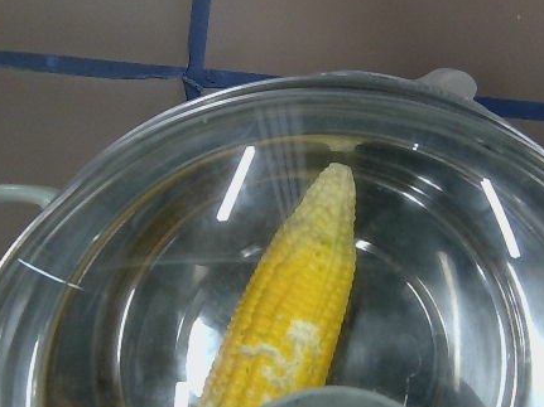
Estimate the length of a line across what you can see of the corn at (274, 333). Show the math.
True size ≈ 4.5 cm
Edges: (233, 316), (332, 357)
Apparent size = √((332 − 233)² + (357 − 316)²) = 107 px
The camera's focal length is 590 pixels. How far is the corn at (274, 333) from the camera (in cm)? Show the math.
Distance = focal length × true size ÷ apparent size = 590 × 4.5 ÷ 107 = 24.8 cm
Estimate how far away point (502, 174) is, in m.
0.212
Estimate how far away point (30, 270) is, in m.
0.200
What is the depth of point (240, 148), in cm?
21.2
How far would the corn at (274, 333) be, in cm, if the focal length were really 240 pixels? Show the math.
Distance = focal length × true size ÷ apparent size = 240 × 4.5 ÷ 107 = 10.1 cm
